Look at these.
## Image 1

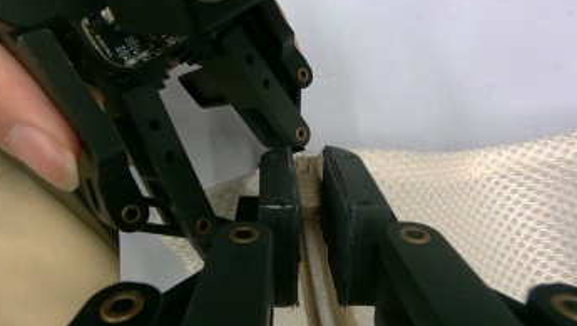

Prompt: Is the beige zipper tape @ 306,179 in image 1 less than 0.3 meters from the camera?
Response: yes

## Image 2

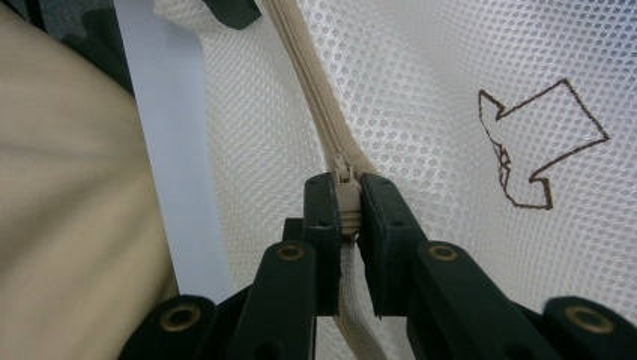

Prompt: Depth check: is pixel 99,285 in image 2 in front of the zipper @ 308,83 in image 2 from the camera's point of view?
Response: no

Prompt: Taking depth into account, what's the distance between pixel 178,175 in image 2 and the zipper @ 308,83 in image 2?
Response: 0.095 meters

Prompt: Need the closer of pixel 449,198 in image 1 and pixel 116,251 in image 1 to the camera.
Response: pixel 449,198 in image 1

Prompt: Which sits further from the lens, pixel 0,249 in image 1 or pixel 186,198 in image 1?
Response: pixel 0,249 in image 1

